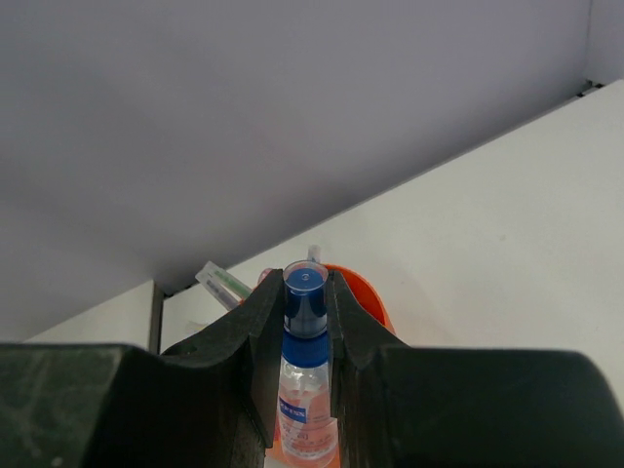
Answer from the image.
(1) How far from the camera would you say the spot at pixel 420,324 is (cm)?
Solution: I'd estimate 36.7 cm.
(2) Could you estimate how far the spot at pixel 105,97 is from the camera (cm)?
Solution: Around 41.2 cm.
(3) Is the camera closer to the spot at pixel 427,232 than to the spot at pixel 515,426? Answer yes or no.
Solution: No
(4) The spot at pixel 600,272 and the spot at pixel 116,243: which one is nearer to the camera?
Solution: The spot at pixel 600,272, I think.
